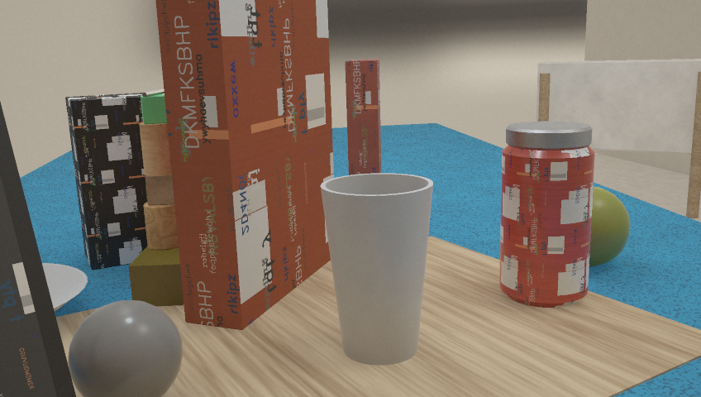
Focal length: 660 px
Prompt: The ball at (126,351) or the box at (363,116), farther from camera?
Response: box

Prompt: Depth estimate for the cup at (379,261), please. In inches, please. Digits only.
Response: 15.8

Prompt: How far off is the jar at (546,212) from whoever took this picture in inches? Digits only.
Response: 19.2

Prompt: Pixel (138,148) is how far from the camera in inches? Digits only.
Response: 25.1

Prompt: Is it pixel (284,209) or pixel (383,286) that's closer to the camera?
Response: pixel (383,286)

